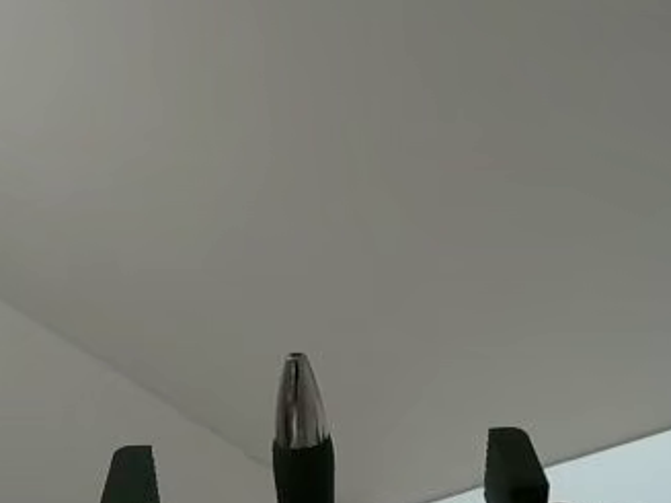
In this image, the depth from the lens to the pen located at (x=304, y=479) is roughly 14.1 centimeters.
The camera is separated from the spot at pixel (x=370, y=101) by 38.3 centimeters.
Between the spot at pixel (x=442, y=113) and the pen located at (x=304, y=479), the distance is 25.8 centimeters.
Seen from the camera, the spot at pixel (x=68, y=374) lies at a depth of 80.4 centimeters.
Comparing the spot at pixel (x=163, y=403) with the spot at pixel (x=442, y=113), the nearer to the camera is the spot at pixel (x=442, y=113).
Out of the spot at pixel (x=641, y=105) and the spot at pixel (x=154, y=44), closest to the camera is the spot at pixel (x=641, y=105).
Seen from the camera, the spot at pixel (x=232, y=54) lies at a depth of 39.3 centimeters.
